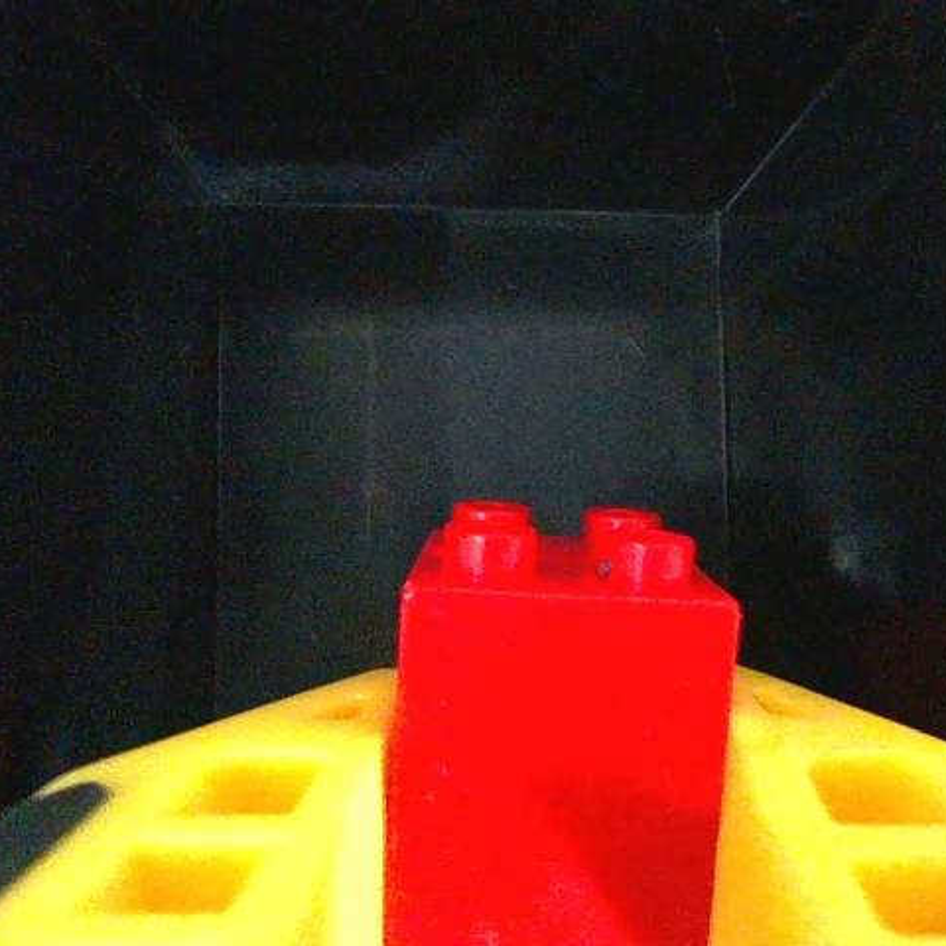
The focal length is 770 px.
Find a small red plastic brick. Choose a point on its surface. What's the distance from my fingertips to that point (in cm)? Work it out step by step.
Where the fingertips would meet: pixel (553, 710), depth: about 9.5 cm
Small red plastic brick: pixel (554, 759), depth: about 7.3 cm
Forward = object depth - fingertip depth = 7.3 - 9.5 = -2.2 cm
Right of the fingertips: about 0.0 cm
Down from the fingertips: about -0.2 cm
Distance = sqrt(forward^2 + right^2 + down^2) = sqrt((-2.2)^2 + 0.0^2 + (-0.2)^2) = 2.2 cm
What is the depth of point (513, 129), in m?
0.12
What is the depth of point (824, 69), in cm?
10.5
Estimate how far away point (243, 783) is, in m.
0.07
